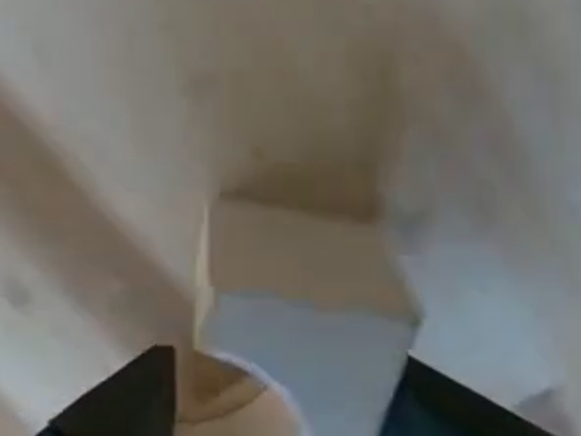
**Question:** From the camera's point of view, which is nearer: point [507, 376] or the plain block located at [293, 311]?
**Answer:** The plain block located at [293, 311]

